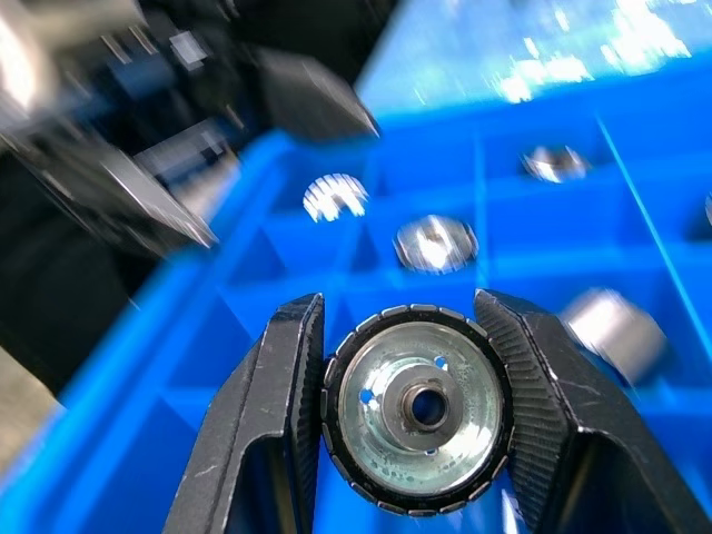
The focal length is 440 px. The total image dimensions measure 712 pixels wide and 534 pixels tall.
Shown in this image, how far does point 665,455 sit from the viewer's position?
5.8cm

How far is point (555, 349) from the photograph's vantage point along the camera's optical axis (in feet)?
0.24

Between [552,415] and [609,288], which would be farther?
[609,288]

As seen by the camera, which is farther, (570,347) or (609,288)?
(609,288)

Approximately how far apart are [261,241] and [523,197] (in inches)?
4.49

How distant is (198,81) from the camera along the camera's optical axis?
0.481 feet

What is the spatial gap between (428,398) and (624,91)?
172mm

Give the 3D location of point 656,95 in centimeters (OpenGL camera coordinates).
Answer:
(12.6, 7.0, -17.5)

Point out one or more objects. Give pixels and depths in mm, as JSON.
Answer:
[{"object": "metal roller", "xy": [418, 409], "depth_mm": 76}]

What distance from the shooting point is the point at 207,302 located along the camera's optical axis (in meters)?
0.17

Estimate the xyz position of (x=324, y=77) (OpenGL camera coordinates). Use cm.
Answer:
(-0.8, 6.2, -14.2)

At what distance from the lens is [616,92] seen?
178 mm

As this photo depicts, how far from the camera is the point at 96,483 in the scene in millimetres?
126

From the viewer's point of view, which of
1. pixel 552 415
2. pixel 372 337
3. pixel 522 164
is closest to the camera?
pixel 552 415

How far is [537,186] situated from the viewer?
17.1 centimetres

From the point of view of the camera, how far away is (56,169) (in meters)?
0.13

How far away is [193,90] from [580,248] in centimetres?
15.8

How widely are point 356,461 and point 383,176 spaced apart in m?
0.16
